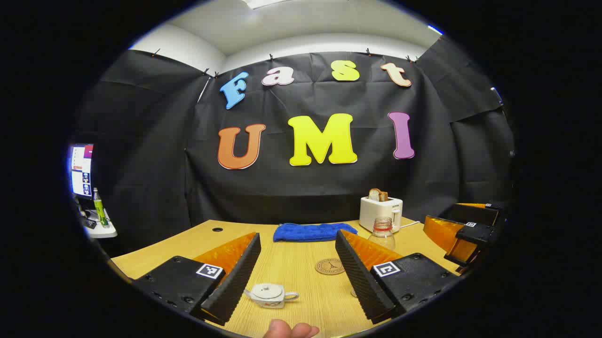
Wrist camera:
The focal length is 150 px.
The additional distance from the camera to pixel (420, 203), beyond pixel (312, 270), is 26.3 centimetres.
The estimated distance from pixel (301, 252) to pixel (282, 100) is 87.7 centimetres.
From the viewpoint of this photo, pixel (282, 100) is 79.4 centimetres away.
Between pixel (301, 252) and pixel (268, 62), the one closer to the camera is pixel (301, 252).
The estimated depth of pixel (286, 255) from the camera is 41.6 centimetres.
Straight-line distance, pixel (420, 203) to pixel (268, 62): 150.1 centimetres.
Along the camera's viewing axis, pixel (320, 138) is 74.0 centimetres out.
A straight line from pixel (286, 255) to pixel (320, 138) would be 61.3 centimetres long.
